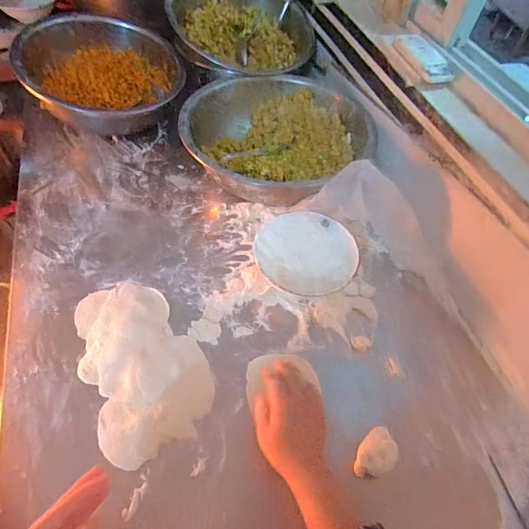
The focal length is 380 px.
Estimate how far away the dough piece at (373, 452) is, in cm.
49.4
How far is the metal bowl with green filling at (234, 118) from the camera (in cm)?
80.0
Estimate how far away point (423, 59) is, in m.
0.67
